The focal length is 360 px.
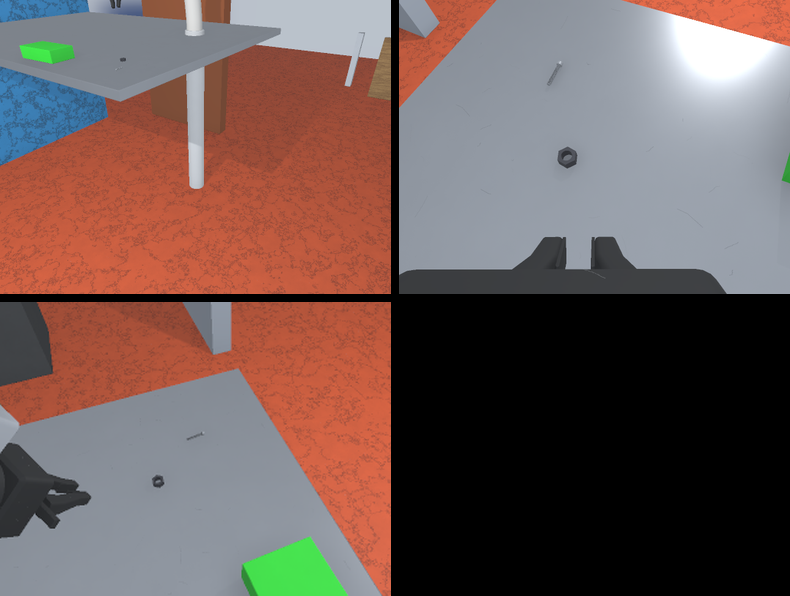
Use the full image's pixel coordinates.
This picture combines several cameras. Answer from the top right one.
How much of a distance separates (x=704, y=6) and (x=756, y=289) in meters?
1.590

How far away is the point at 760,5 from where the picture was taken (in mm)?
1571

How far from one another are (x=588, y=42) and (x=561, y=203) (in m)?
0.189

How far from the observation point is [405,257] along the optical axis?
30.7cm

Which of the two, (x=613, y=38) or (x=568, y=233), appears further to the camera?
(x=613, y=38)

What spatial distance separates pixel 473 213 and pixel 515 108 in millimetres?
114

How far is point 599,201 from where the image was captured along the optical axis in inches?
12.08

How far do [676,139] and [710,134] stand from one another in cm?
3.1

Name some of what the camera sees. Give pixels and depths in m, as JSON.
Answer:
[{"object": "bolt", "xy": [554, 72], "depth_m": 0.376}, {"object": "nut", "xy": [564, 153], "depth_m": 0.329}]

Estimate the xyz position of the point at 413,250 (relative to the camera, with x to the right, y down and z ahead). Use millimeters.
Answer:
(-157, 89, 309)

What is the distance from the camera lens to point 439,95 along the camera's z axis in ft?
1.278

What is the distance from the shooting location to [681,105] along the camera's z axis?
34.1 cm

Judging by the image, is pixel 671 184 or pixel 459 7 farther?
pixel 459 7

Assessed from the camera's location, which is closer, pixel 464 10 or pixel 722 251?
pixel 722 251

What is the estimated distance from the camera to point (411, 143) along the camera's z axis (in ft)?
1.193

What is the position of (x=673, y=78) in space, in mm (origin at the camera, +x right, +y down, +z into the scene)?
(79, -69, 358)

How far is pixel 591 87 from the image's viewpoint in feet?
1.202

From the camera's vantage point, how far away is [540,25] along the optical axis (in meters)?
0.419
